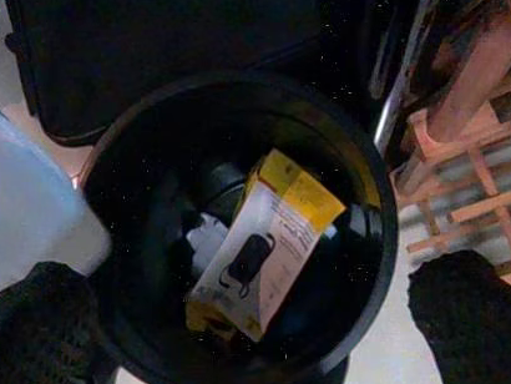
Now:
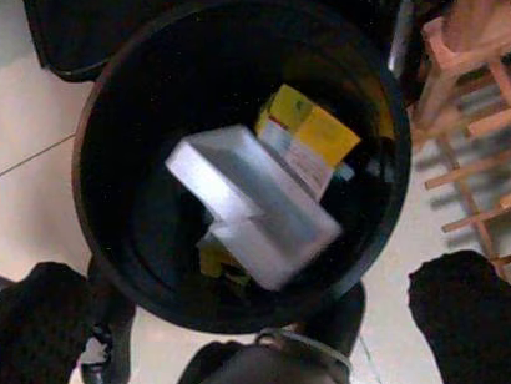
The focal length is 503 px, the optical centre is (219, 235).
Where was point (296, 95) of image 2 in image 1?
[285, 160]
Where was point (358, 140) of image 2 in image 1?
[343, 208]
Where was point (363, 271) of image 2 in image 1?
[352, 344]
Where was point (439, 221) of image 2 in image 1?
hidden
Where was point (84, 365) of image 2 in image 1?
out of view
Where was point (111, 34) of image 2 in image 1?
[108, 101]
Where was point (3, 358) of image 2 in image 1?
on the gripper
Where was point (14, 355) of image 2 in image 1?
on the gripper
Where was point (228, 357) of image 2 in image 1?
out of view
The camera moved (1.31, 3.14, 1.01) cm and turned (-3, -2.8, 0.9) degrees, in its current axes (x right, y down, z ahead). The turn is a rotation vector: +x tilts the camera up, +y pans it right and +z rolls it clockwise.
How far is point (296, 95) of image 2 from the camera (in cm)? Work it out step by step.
Match in image 1: (285, 160)
Lens distortion: small
Corrected for the turn = (285, 160) rotated by (3, 2.8, -0.9) degrees = (310, 131)
Shift in y = 131 - 95 = 36 px
Pixels from centre = 131 - 235 = -104 px
Depth = (focal length × move down - pixels from centre × move ahead) / shift = (503 × 3.14 - (-104) × 1.01) / 36 = (1579.42 - (-105.04)) / 36 = 1684.46 / 36 = 46.8 cm
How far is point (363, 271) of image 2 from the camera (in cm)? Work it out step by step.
Match in image 1: (352, 344)
Lens distortion: small
Corrected for the turn = (352, 344) rotated by (3, 2.8, -0.9) degrees = (379, 316)
Shift in y = 316 - 271 = 45 px
Pixels from centre = 316 - 235 = 81 px
Depth = (focal length × move down - pixels from centre × move ahead) / shift = (503 × 3.14 - 81 × 1.01) / 45 = (1579.42 - 81.81) / 45 = 1497.61 / 45 = 33.3 cm
